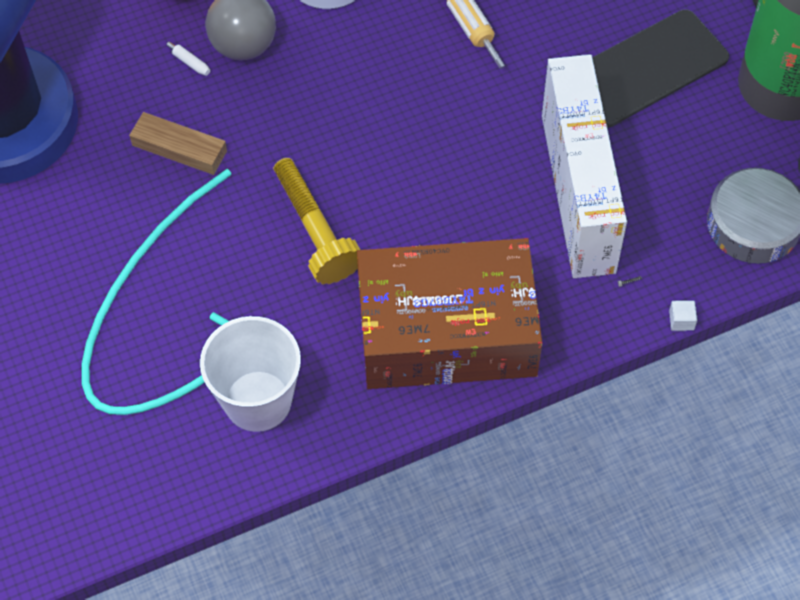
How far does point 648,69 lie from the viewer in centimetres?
164.1

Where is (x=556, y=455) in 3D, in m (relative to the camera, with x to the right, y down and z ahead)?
(0.223, 0.221, 2.448)

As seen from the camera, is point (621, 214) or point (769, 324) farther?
point (769, 324)

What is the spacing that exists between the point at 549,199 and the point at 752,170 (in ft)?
0.607

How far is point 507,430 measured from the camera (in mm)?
2467

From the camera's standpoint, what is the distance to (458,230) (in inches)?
61.72

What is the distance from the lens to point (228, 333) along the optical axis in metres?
1.442

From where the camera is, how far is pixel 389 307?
1.455m

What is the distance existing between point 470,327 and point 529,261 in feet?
0.269

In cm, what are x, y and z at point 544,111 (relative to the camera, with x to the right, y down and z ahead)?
(13.5, -17.6, 160.6)

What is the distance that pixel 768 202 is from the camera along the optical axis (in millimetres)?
1538

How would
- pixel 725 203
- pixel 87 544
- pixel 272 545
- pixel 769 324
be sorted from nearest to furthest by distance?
pixel 87 544
pixel 725 203
pixel 272 545
pixel 769 324

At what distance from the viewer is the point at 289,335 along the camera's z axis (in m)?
1.430

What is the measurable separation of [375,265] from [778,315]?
1.226 m

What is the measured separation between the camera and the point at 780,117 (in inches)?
63.69

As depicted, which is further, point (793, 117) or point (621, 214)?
point (793, 117)

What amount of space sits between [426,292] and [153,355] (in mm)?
250

